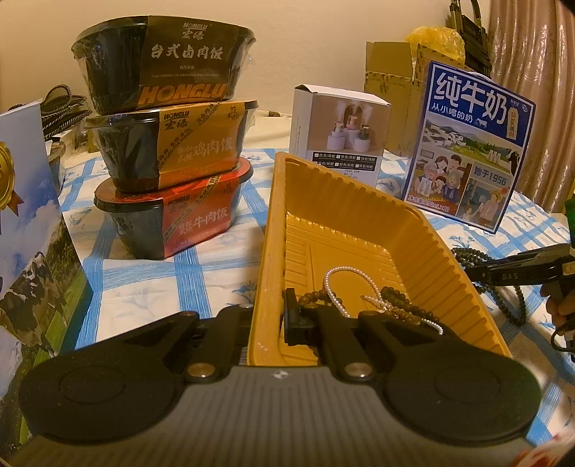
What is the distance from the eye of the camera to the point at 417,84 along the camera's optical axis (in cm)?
67.7

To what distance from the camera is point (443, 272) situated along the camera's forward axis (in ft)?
0.768

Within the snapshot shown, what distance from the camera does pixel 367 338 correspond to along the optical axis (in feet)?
0.262

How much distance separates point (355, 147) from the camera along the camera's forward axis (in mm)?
389

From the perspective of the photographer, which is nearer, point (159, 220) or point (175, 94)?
point (175, 94)

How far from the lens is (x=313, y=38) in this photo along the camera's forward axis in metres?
0.977

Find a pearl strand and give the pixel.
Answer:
[344,283]

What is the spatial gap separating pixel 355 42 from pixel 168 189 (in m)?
1.236

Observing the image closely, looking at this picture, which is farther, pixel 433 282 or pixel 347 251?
pixel 347 251

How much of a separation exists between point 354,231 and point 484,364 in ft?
0.952

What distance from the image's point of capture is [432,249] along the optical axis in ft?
0.864

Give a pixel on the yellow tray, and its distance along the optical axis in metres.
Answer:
(363, 215), 0.327 metres

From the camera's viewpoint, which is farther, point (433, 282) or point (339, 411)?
point (433, 282)

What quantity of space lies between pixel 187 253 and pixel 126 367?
0.256 meters

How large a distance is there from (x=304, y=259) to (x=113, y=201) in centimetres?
20.4

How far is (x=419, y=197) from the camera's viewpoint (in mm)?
456

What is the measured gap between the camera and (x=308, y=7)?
2.898 feet

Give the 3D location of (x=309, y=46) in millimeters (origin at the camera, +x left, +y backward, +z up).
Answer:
(-131, -993, 809)

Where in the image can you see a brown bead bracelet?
(398, 301)

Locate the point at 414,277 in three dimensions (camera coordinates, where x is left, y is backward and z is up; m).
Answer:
(-0.153, -0.274, -0.056)
